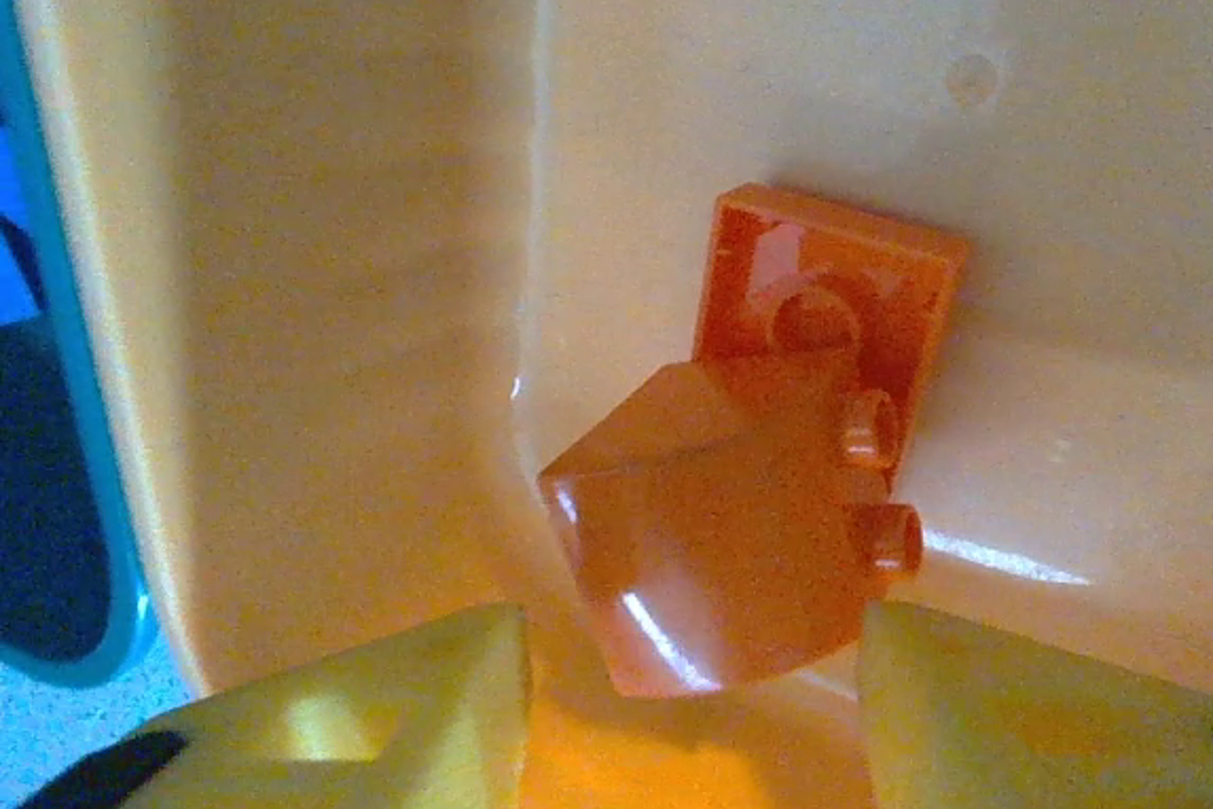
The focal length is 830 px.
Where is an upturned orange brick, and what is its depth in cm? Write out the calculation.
Position in the image: (837, 295)
Edges: (704, 289), (932, 361)
Apparent span = √((932 − 704)² + (361 − 289)²) = 239 px
Physical span ≈ 3.2 cm
Distance from the camera = focal length × physical span / apparent span = 830 × 3.2 / 239 = 11.1 cm
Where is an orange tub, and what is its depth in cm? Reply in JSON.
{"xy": [318, 242], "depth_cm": 11.1}
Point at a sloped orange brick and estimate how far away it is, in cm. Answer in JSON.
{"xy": [720, 547], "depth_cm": 9.4}
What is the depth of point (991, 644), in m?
0.077
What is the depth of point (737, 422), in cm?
9.6
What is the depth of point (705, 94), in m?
0.117
